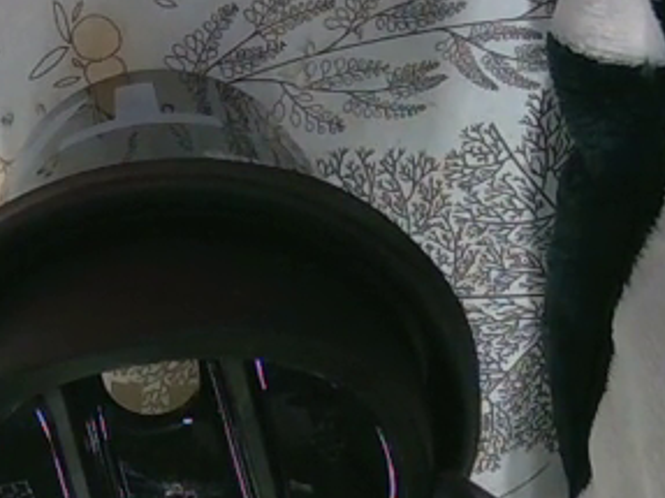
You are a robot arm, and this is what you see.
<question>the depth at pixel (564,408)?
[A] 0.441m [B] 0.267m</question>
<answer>[B]</answer>
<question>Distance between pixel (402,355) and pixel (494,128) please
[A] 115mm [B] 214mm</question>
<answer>[A]</answer>
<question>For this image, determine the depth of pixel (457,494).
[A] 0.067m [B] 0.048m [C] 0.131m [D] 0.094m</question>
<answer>[C]</answer>
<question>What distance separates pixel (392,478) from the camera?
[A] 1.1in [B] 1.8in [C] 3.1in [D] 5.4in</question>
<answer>[D]</answer>
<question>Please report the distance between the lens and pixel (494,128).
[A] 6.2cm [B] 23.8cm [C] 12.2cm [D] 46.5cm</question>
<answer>[B]</answer>
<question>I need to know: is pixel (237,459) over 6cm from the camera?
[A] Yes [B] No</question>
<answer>[A]</answer>
